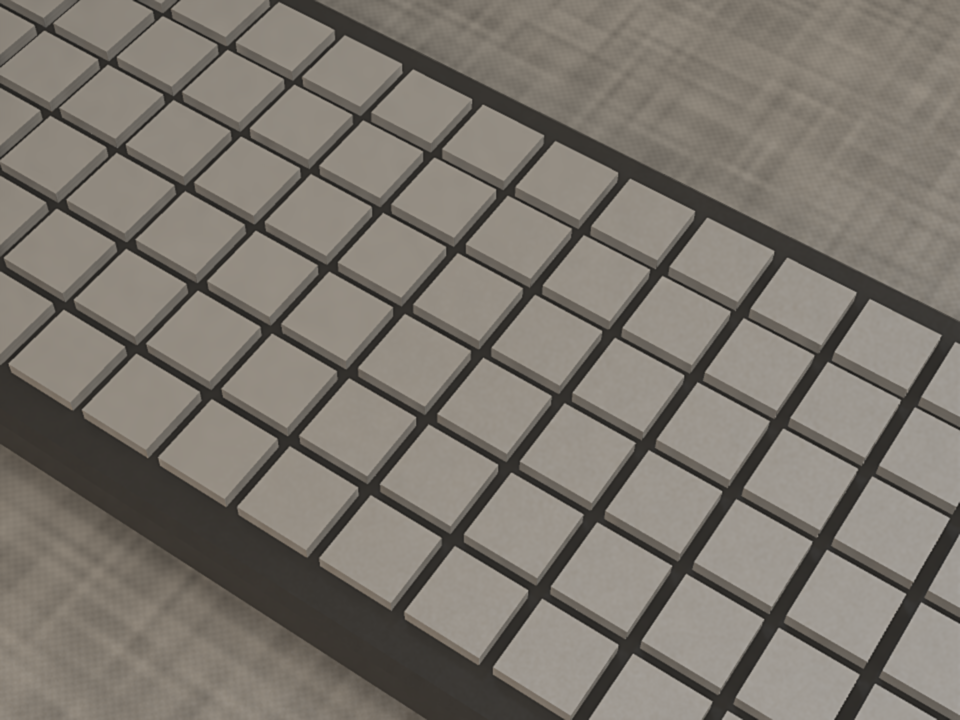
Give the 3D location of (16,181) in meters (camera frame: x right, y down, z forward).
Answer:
(-0.100, -0.038, 0.353)

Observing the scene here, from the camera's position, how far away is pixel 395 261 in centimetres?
33.9

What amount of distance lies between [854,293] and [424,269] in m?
0.088

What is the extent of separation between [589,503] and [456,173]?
8.5 cm

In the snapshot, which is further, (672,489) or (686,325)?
(686,325)

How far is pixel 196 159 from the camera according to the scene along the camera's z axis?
354mm

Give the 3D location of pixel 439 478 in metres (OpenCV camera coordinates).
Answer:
(-0.008, 0.022, 0.310)

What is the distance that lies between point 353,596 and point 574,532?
0.140ft

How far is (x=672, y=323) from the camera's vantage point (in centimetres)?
33.1

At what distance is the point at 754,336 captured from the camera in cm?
33.0

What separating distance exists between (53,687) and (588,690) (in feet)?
0.324

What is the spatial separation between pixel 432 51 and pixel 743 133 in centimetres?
7.7

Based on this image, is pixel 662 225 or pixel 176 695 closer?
pixel 176 695

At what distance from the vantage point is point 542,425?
0.320 metres

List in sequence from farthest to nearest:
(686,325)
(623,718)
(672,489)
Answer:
1. (686,325)
2. (672,489)
3. (623,718)

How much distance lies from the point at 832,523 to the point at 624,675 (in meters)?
0.052

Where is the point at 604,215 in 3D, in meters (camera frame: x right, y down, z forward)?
(0.026, -0.031, 0.347)

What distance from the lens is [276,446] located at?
1.034ft

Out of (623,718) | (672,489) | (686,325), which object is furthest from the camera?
(686,325)

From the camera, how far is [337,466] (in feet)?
1.031

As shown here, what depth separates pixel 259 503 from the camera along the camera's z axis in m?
0.306

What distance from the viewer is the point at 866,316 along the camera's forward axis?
33.3cm
